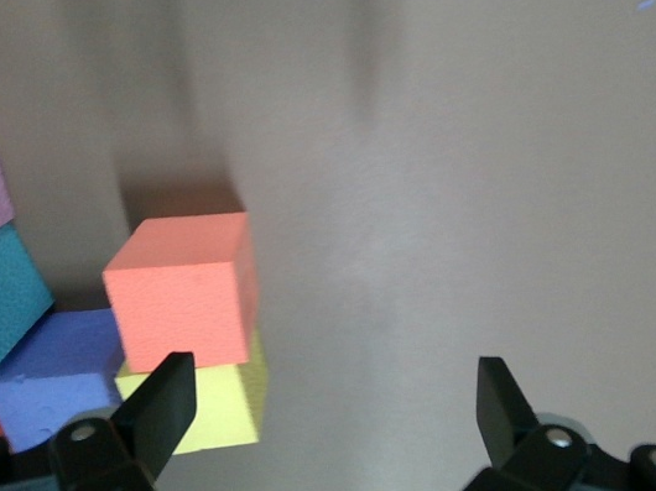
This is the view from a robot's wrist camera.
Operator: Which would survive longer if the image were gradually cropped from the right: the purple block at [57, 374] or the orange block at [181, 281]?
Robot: the purple block
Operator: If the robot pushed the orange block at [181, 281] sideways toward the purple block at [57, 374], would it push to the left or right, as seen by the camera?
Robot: left
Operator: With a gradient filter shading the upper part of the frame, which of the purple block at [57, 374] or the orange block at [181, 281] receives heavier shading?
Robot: the orange block
